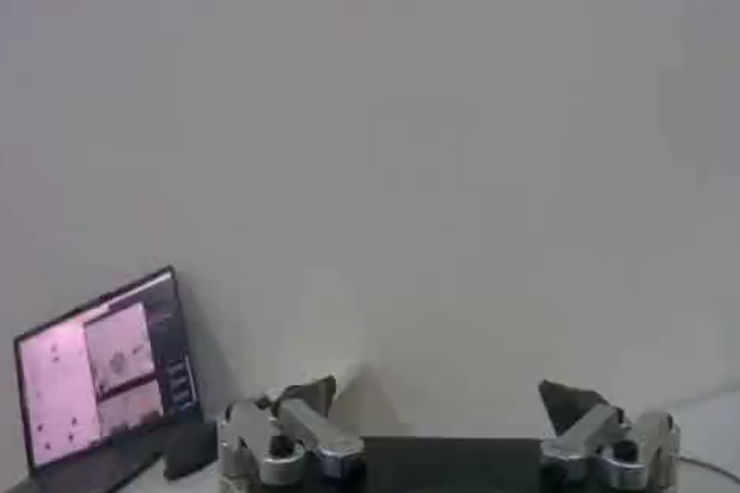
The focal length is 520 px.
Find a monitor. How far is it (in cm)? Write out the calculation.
Location: (105, 374)
Endpoints: (80, 308), (124, 434)
Apparent size = sqrt((124 - 80)^2 + (434 - 308)^2) = 133 px
Actual size ≈ 22.5 cm
Distance = focal length * actual size / apparent size = 520 * 22.5 / 133 = 88.0 cm
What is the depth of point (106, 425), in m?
0.819
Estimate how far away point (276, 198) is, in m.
0.777
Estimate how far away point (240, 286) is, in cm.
81.2
